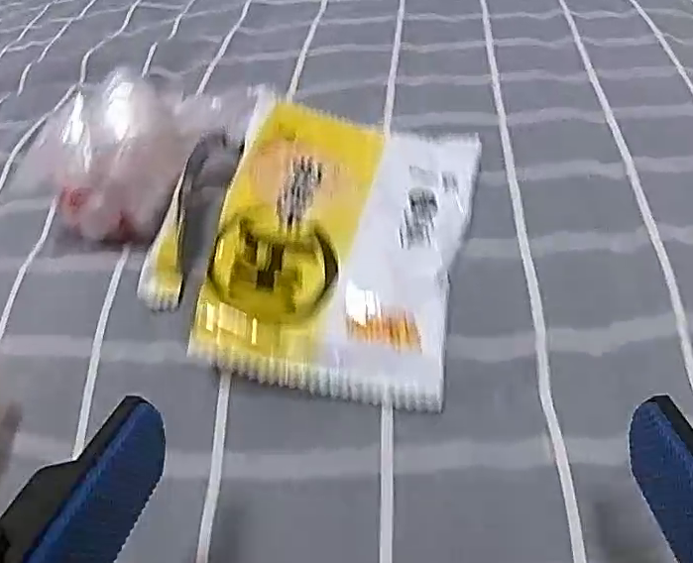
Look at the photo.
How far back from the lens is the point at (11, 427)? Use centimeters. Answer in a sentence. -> From the lens, the point at (11, 427) is about 18.6 cm away.
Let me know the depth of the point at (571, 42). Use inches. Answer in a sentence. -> The point at (571, 42) has a depth from the camera of 11.7 in.
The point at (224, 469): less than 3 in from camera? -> no
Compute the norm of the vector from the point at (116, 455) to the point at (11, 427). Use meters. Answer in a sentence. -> The vector from the point at (116, 455) to the point at (11, 427) has a length of 0.119 m.
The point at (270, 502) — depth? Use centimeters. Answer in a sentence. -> The point at (270, 502) lies at roughly 16.2 cm from the camera.
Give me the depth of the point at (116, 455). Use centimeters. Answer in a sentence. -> The point at (116, 455) appears at a camera distance of 9.7 cm.
